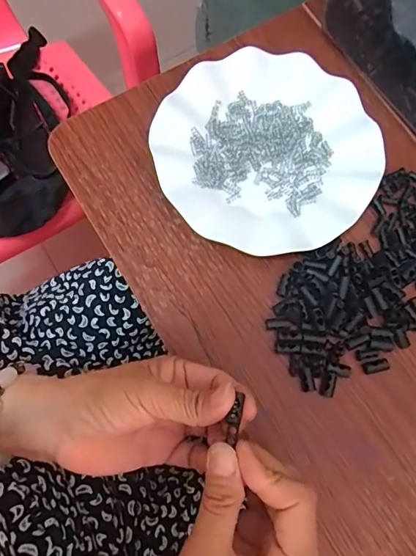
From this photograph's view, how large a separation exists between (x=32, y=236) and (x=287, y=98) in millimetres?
393

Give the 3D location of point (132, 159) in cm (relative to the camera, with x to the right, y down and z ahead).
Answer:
(-6.6, -10.5, 37.5)

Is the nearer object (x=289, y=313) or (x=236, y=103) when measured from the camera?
(x=289, y=313)

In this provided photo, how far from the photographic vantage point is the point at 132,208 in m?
0.366

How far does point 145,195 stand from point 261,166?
0.104m

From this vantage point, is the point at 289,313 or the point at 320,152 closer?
the point at 289,313

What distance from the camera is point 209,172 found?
36.5cm

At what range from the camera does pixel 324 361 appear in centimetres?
32.8

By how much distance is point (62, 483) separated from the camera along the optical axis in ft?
1.116

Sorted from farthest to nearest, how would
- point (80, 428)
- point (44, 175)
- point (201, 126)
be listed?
1. point (44, 175)
2. point (201, 126)
3. point (80, 428)

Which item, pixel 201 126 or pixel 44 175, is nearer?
pixel 201 126

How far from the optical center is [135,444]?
0.282 metres

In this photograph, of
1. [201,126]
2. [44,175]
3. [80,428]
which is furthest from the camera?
[44,175]

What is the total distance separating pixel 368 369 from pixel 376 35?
0.282 meters

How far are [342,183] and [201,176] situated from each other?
0.394 feet

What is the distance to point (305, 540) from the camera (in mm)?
215

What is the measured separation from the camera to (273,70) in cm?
38.2

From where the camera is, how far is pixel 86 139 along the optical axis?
378 mm

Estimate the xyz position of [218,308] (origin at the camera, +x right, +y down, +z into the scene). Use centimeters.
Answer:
(0.9, 2.5, 34.4)

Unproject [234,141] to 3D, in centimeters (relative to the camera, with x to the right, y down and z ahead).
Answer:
(2.3, -11.9, 37.2)

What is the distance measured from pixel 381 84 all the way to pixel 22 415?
1.319ft

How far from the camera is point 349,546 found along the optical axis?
0.996ft

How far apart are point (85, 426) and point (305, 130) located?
29.9 cm
